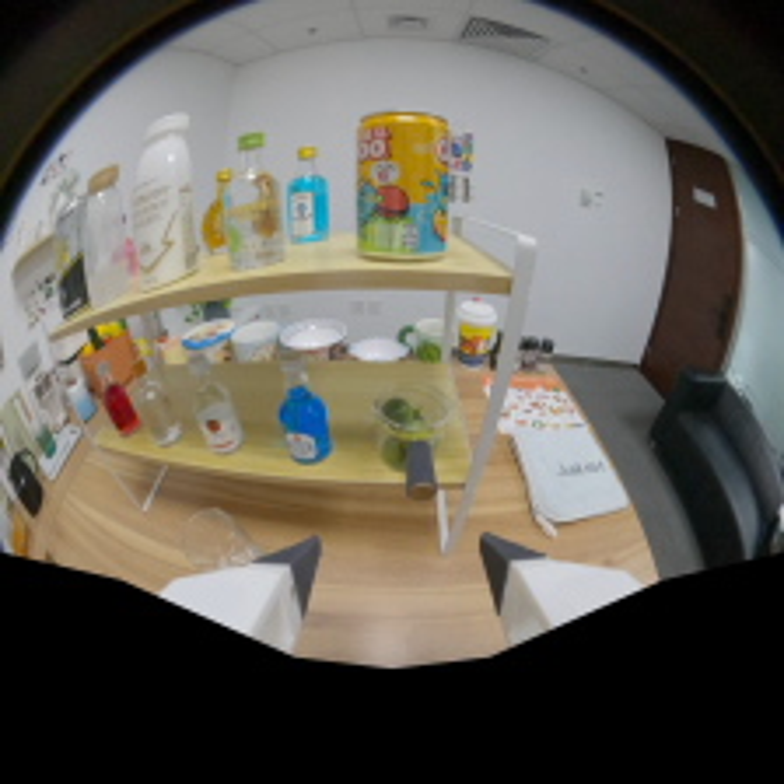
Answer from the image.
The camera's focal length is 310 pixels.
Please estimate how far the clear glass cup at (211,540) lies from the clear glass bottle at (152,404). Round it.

6 inches

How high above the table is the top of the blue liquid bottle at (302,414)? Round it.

10 inches

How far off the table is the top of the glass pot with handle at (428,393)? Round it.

8 inches

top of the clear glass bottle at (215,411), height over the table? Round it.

10 inches

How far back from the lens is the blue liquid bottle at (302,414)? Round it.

9 inches

